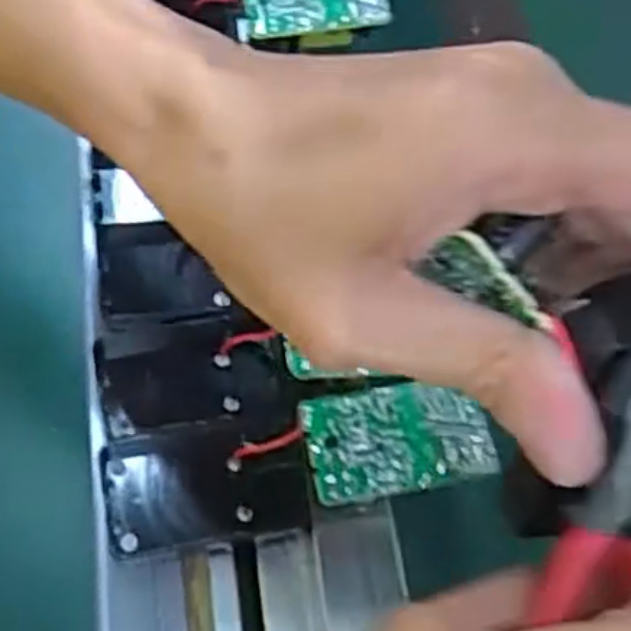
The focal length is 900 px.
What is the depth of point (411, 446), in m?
0.31
